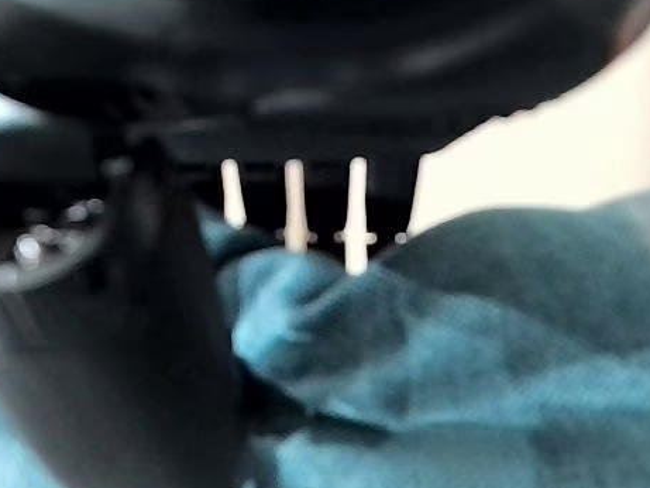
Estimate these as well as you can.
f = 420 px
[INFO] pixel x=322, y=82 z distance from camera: 0.05 meters
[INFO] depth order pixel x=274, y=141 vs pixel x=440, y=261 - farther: Pixel x=440, y=261
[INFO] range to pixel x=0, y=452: 0.10 meters
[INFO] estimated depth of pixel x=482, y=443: 0.09 meters
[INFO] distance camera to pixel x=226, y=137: 0.07 meters
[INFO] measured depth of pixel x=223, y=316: 0.08 meters
